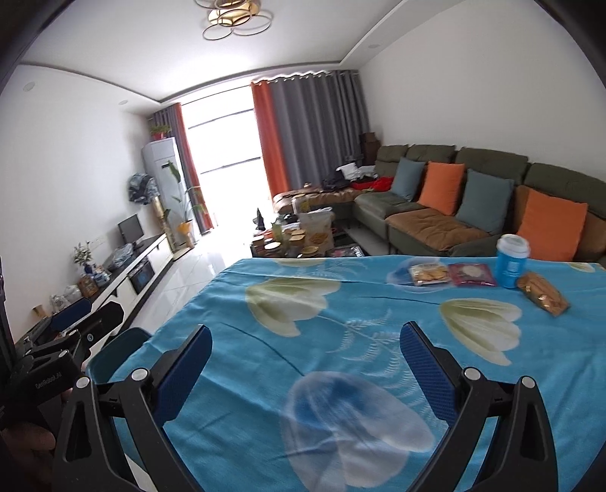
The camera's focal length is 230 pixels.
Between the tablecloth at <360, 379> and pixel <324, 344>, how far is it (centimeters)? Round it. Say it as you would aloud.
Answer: seven centimetres
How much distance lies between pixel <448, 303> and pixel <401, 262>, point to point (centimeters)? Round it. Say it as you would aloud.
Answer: twelve centimetres
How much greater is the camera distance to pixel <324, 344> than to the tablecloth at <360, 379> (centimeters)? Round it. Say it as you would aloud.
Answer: five centimetres
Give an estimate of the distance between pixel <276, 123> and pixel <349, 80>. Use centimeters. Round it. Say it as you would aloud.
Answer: one hundred forty-five centimetres
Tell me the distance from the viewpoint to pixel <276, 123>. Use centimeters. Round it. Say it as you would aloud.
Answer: three hundred eleven centimetres
